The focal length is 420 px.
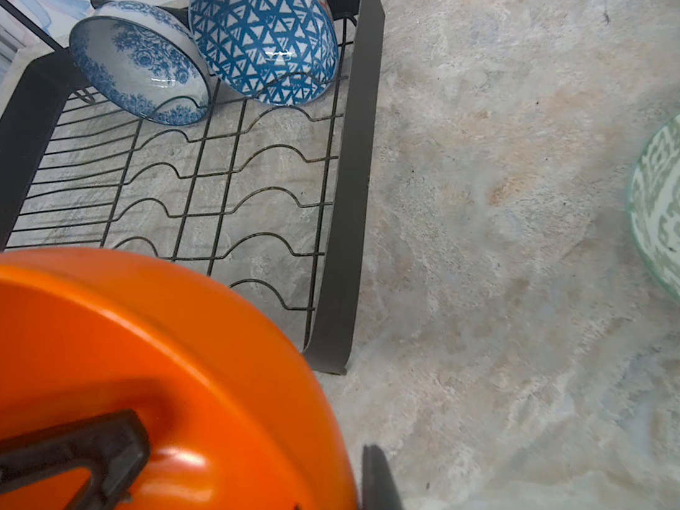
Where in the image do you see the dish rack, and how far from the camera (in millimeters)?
[352, 171], 262 millimeters

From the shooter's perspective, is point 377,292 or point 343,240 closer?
point 343,240

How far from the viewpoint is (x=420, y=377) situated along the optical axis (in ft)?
0.838

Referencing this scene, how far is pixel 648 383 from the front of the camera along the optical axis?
0.693ft

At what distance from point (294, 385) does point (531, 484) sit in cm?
19.6

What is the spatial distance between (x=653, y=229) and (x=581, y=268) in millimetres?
41

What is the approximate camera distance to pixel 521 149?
0.278 meters

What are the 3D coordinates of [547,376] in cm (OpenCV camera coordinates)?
(11.3, 6.2, 23.0)

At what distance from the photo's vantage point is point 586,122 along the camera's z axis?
0.873 feet

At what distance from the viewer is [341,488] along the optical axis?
0.241ft

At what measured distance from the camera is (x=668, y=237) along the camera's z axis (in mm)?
214

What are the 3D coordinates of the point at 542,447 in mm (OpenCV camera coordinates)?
(106, 94, 220)

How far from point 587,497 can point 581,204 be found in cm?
14.9

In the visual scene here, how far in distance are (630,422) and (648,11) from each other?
0.826 feet

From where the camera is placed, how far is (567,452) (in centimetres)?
21.6

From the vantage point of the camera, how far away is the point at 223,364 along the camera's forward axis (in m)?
0.069

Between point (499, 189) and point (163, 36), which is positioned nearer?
point (499, 189)

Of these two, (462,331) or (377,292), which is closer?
(462,331)
